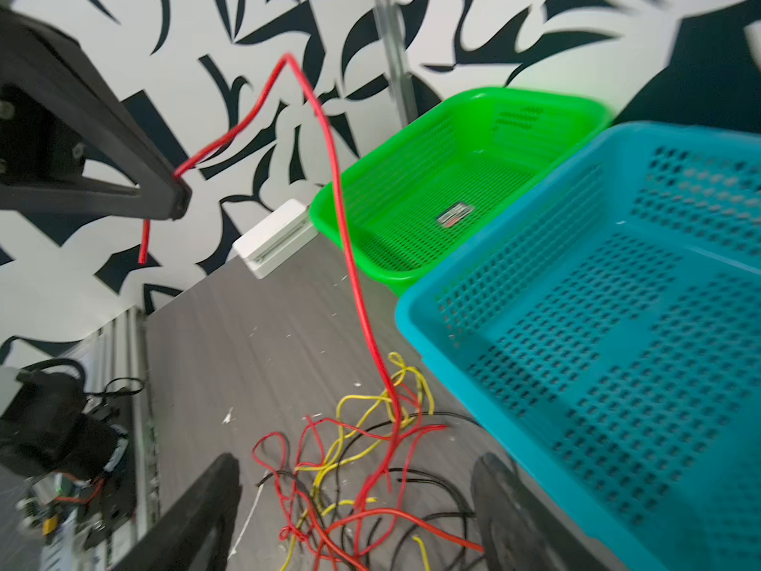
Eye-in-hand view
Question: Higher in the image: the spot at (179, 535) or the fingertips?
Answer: the fingertips

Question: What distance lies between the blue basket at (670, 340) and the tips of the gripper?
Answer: 13.9 in

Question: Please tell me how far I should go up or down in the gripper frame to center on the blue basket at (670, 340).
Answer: down by 3.7 in

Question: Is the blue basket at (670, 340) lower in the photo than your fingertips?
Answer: no

